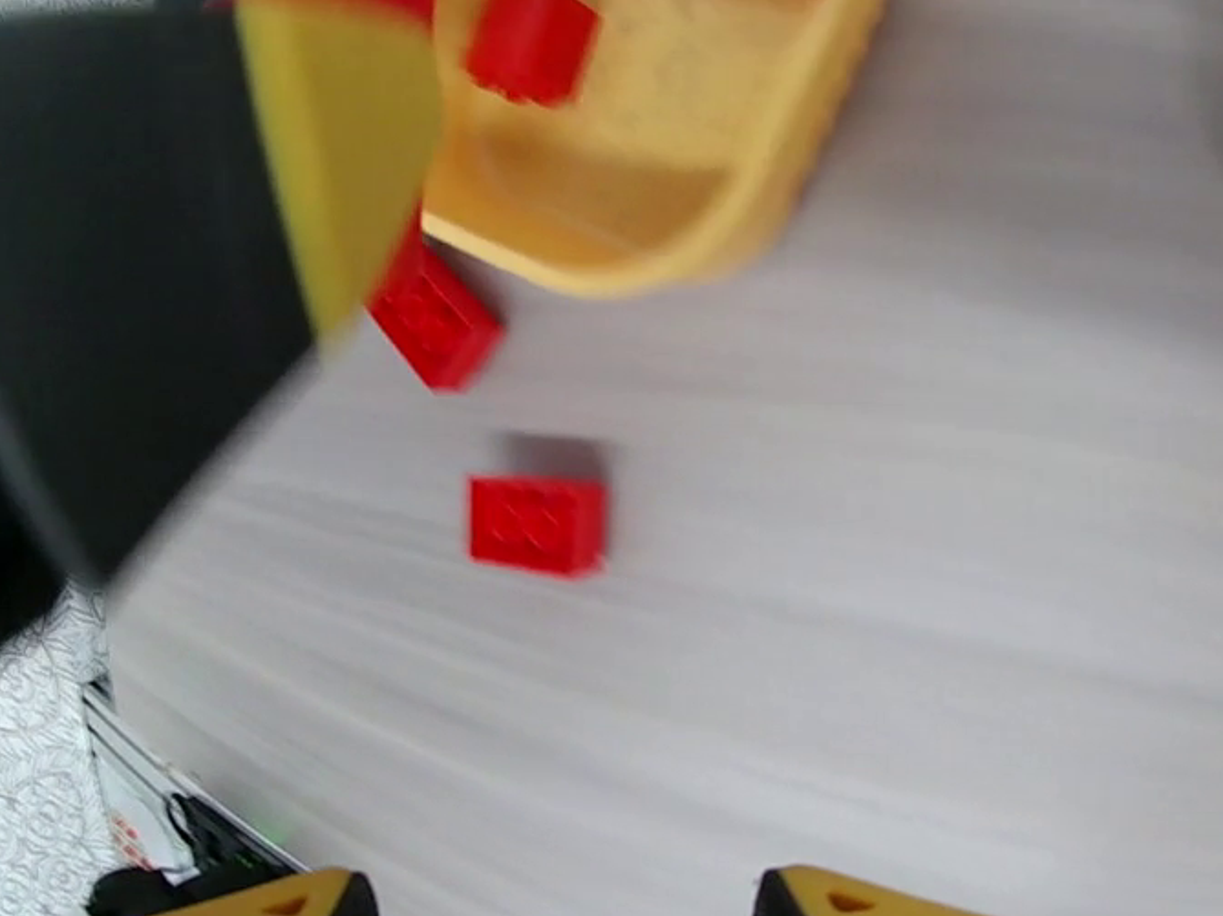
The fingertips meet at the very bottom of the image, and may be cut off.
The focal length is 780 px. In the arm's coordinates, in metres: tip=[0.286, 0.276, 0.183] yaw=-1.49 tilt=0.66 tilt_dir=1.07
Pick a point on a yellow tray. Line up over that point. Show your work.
Yellow tray: pixel (657, 181)
Going straight down, the gripper lands at: (875, 621)
Error right in the picture: about -0.075 m
Error up in the picture: about 0.145 m
Picture right, in the arm's axes = (cos(yaw), sin(yaw)) = (cos(-1.49), sin(-1.49)) = (0.081, -0.997)
Picture up, in the arm's axes = (-sin(yaw), cos(yaw)) = (0.997, 0.081)
Move = error right * picture right + error up * picture up = -0.075 * (0.081, -0.997) + 0.145 * (0.997, 0.081) = (0.138, 0.087) m
Target = tip + move = (0.286, 0.276) + (0.138, 0.087) = (0.424, 0.363) m
Distance to move = sqrt(0.138^2 + 0.087^2) = 0.163 m
Already lined up (within 0.02 m)? 0.163 >= 0.02, so no
